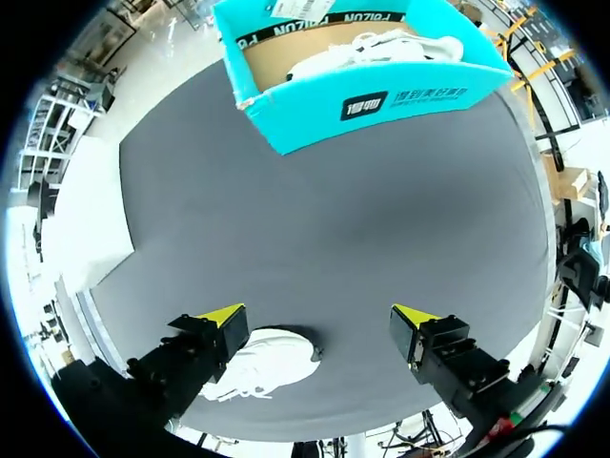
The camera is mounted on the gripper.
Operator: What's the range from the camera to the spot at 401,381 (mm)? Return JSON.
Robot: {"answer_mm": 317}
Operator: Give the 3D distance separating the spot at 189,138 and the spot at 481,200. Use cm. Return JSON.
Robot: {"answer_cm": 55.8}
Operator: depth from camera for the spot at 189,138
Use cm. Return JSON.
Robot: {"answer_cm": 28.1}
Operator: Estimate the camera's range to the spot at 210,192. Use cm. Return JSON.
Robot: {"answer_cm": 29.0}
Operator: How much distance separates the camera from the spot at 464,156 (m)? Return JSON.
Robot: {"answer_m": 0.275}
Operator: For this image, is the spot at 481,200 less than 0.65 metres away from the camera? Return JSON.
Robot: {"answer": true}
